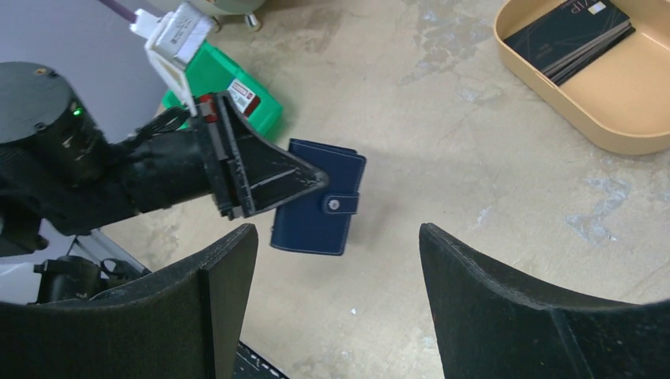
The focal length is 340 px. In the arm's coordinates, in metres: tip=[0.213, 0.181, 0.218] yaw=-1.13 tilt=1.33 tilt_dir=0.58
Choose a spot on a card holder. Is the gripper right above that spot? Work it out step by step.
Card holder: pixel (316, 217)
Spot straight below the gripper: (453, 285)
Error right in the picture ≈ -0.104 m
Error up in the picture ≈ 0.063 m
Picture right, in the arm's axes = (cos(yaw), sin(yaw)) = (cos(-1.13), sin(-1.13)) = (0.427, -0.904)
Picture up, in the arm's axes = (-sin(yaw), cos(yaw)) = (0.904, 0.427)
Move = error right · picture right + error up · picture up = -0.104 · (0.427, -0.904) + 0.063 · (0.904, 0.427) = (0.013, 0.121) m
Target = tip + move = (0.213, 0.181) + (0.013, 0.121) = (0.226, 0.302) m
Length of the move = √(0.013² + 0.121²) = 0.122 m
Lined up (within 0.02 m)? 0.122 ≥ 0.02, so no
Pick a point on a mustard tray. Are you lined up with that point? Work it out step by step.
Mustard tray: pixel (624, 118)
Spot straight below the gripper: (453, 285)
Error right in the picture ≈ 0.161 m
Error up in the picture ≈ 0.125 m
Picture right, in the arm's axes = (cos(yaw), sin(yaw)) = (cos(-1.13), sin(-1.13)) = (0.427, -0.904)
Picture up, in the arm's axes = (-sin(yaw), cos(yaw)) = (0.904, 0.427)
Move = error right · picture right + error up · picture up = 0.161 · (0.427, -0.904) + 0.125 · (0.904, 0.427) = (0.182, -0.092) m
Target = tip + move = (0.213, 0.181) + (0.182, -0.092) = (0.395, 0.089) m
Length of the move = √(0.182² + (-0.092)²) = 0.204 m
Lined up (within 0.02 m)? 0.204 ≥ 0.02, so no
